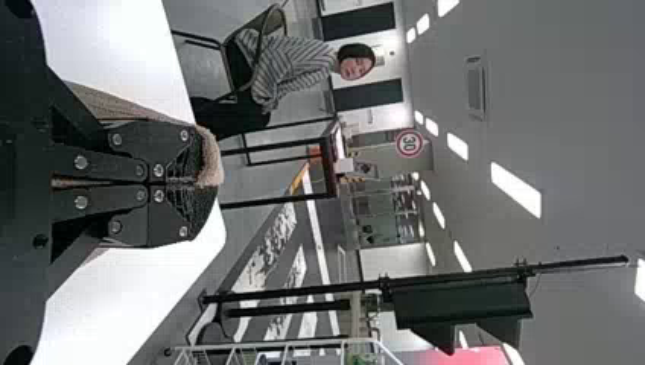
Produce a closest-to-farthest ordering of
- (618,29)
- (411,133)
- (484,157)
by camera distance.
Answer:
1. (618,29)
2. (484,157)
3. (411,133)

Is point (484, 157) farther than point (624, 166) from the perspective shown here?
Yes

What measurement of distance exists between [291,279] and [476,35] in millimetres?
4071

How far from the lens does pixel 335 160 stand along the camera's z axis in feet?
6.20

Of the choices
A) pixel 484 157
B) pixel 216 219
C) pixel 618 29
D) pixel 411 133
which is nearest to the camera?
pixel 216 219

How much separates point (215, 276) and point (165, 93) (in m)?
1.92

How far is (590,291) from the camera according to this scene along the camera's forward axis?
8.941 feet

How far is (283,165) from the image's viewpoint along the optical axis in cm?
428.7

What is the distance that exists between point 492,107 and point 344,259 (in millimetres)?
5842

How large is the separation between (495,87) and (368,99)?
486.2 centimetres

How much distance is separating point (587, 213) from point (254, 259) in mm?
2813

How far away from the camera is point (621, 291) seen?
238.8 centimetres

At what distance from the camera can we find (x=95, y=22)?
48.1 centimetres

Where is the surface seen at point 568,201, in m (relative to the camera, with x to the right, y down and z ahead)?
(2.122, 0.180, 2.885)

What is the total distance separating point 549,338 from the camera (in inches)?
135.85

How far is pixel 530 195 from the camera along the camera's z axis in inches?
136.31

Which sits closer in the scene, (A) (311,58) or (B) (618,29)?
(A) (311,58)

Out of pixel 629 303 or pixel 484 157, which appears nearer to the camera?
pixel 629 303

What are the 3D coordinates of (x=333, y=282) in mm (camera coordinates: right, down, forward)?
(132, 2095, 6842)

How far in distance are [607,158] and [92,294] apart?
3042 millimetres

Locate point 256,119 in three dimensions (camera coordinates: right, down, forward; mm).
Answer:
(-459, -398, 2129)

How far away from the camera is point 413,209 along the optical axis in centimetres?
982.0

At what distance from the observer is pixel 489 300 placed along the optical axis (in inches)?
70.14
